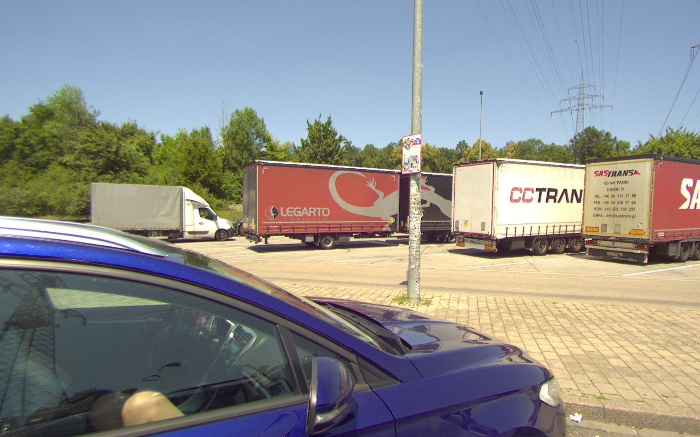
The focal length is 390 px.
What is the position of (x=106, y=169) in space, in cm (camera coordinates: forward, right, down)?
(3715, -2270, -441)

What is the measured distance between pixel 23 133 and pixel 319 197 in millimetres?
37783

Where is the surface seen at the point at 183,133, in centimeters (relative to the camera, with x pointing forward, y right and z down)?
(4591, -1930, -940)

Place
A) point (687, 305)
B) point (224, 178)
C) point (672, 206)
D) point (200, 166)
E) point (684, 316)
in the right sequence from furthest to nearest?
point (224, 178) > point (200, 166) > point (672, 206) > point (687, 305) > point (684, 316)

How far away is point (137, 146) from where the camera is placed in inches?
1614

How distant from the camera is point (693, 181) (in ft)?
51.0

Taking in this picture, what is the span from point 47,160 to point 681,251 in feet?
179

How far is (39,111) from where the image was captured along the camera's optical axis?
146ft

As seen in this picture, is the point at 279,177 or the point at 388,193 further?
the point at 388,193

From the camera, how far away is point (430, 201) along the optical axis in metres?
22.3

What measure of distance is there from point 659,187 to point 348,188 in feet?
42.5

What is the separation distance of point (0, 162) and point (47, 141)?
18.1ft

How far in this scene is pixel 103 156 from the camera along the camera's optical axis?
37.0 m

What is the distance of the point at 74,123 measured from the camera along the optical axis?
142ft

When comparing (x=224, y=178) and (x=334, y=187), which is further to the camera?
(x=224, y=178)

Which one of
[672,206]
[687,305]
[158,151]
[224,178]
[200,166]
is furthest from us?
[158,151]

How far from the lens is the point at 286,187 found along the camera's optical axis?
18104 millimetres

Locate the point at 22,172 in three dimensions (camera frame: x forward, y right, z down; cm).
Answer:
(3805, -3106, -415)

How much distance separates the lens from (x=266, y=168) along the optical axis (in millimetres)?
17653

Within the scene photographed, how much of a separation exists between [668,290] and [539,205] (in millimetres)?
8724

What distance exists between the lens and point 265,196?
17648 mm

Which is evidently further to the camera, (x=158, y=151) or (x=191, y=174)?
(x=158, y=151)

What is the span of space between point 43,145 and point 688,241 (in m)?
56.0
